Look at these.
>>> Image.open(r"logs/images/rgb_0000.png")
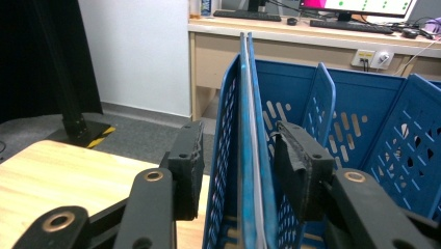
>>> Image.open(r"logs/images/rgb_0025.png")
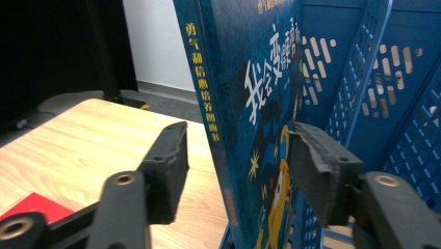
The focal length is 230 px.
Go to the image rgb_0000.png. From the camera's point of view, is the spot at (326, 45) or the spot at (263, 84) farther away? The spot at (326, 45) is further away.
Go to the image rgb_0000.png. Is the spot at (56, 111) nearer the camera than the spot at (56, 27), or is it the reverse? The spot at (56, 27).
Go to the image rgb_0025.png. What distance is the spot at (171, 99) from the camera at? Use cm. About 178.7 centimeters from the camera.
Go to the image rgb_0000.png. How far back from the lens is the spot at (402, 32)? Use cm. About 120.0 centimeters from the camera.
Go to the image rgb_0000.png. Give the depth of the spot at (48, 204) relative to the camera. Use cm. It's about 38.3 centimeters away.
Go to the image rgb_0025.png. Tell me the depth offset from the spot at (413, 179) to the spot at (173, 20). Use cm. About 123.9 centimeters further away.
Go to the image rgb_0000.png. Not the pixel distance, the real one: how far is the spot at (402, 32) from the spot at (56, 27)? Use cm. Close to 185.2 centimeters.
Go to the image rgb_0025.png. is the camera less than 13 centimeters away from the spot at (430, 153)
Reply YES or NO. NO
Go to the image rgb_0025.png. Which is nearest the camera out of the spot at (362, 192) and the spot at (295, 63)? That would be the spot at (362, 192).
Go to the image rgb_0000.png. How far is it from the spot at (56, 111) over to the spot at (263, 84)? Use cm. Roughly 165.0 centimeters.
